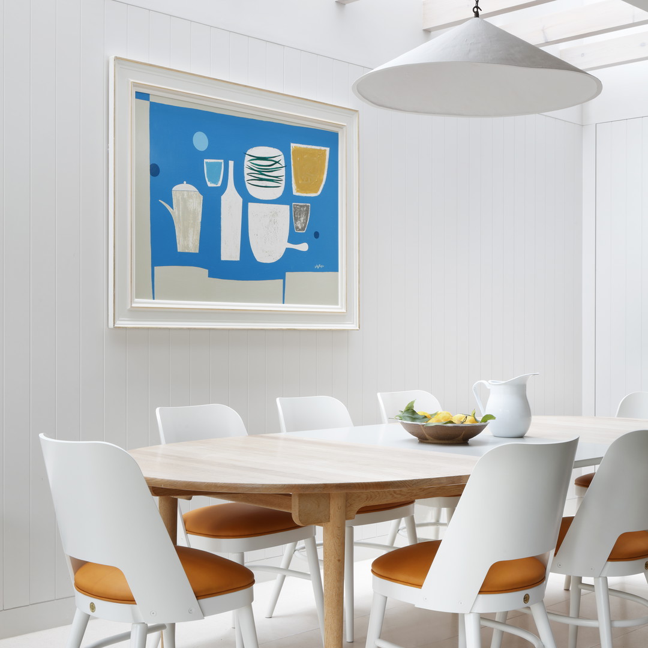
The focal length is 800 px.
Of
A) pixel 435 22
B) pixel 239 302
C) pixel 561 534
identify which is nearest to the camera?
pixel 561 534

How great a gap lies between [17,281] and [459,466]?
1.82 m

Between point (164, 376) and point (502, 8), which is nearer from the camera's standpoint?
point (164, 376)

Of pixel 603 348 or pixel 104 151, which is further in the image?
pixel 603 348

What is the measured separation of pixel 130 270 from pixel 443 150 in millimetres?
2065

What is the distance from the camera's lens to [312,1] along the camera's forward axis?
12.9ft

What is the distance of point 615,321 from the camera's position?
5.26m

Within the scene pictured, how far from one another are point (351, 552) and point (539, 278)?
274 cm

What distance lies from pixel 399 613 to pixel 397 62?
6.93ft

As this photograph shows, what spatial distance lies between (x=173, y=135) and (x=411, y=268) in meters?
1.53

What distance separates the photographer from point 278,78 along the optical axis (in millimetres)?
3795

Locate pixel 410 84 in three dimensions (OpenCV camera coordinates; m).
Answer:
(0.27, -0.76, 2.54)

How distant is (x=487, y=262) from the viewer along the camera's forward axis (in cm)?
476

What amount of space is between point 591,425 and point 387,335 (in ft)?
4.33

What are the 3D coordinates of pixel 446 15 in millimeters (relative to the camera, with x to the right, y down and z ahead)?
(662, -1673, 4355)

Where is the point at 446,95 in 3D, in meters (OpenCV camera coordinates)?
(0.40, -0.75, 2.63)

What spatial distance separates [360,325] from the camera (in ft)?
13.4

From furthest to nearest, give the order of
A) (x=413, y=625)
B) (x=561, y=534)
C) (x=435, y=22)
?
1. (x=435, y=22)
2. (x=413, y=625)
3. (x=561, y=534)

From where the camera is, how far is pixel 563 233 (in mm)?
5258

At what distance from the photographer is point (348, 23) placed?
4.11m

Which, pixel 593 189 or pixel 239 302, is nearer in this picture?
pixel 239 302

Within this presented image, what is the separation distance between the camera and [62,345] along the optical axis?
10.2ft

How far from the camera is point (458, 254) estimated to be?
4598 millimetres
